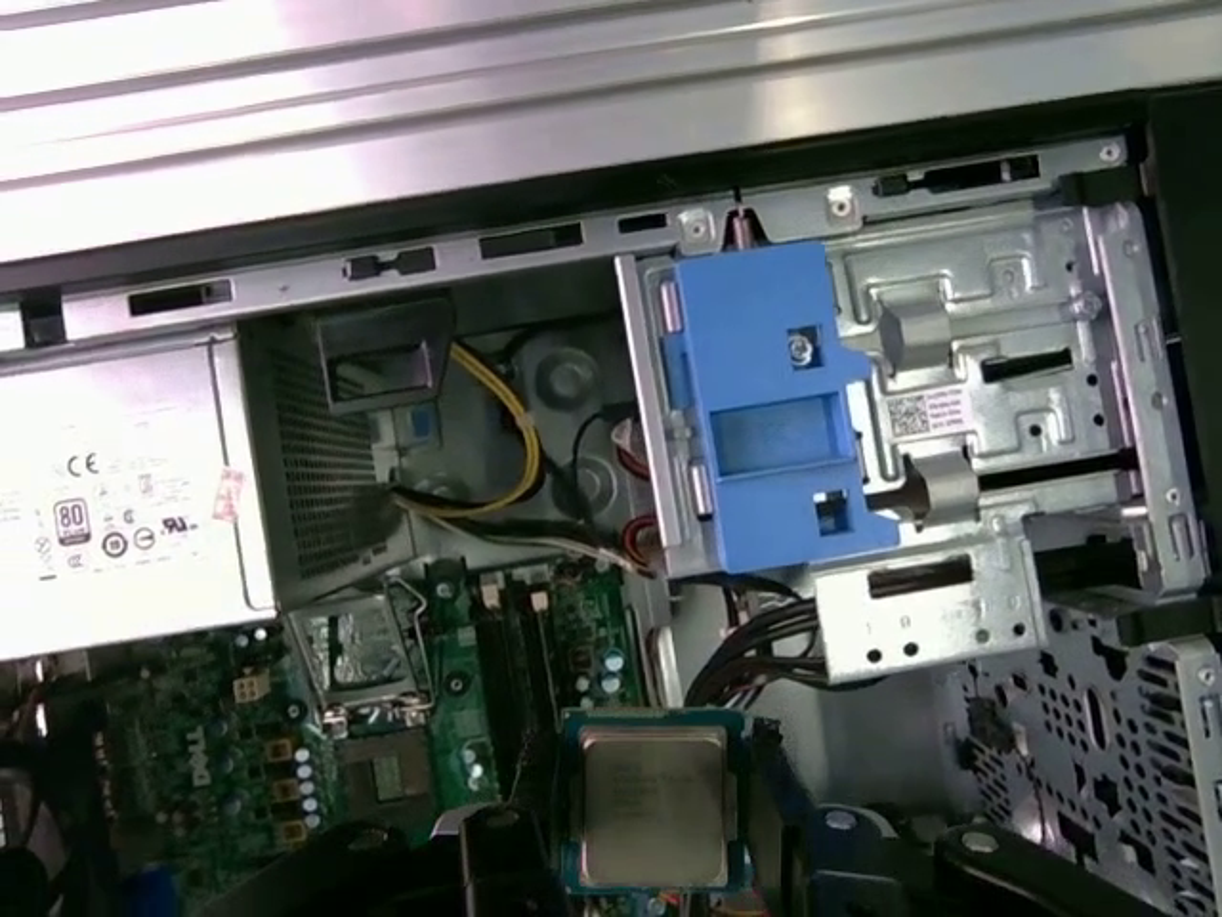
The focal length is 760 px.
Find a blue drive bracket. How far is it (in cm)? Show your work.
Location: (760, 371)
Opposite edges: (746, 250), (801, 563)
Span in pixels = √((801 − 746)² + (563 − 250)²) = 318 px
True span ≈ 8.1 cm
Depth = focal length × true span ÷ span in pixels = 760 × 8.1 ÷ 318 = 19.4 cm
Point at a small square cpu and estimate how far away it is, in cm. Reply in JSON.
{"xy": [655, 791], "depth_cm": 14.9}
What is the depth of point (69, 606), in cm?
20.2
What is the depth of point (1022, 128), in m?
0.196
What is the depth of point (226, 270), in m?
0.194
